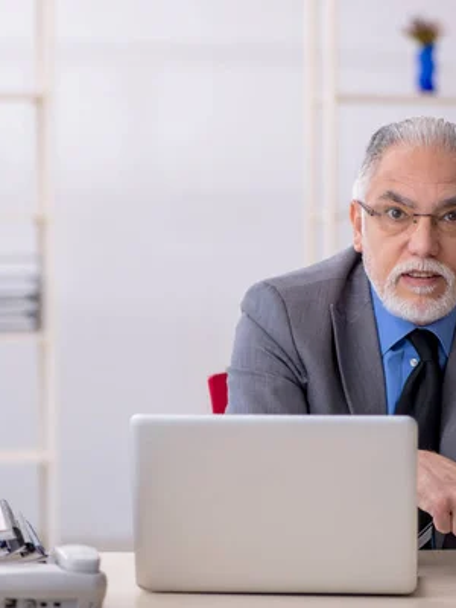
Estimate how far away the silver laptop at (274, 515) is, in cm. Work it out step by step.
Endpoints: (133, 508), (417, 508)
Physical span ≈ 35.9 cm
Apparent span = 417 − 133 = 284 px
Focal length ≈ 1320 px
Distance from the camera = focal length × physical span ÷ apparent span = 1320 × 35.9 ÷ 284 = 166.9 cm
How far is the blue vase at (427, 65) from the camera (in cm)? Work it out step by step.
Endpoints: (426, 44), (426, 93)
Physical span ≈ 17.8 cm
Apparent span = 93 − 44 = 49 px
Distance from the camera = focal length × physical span ÷ apparent span = 1320 × 17.8 ÷ 49 = 479.5 cm
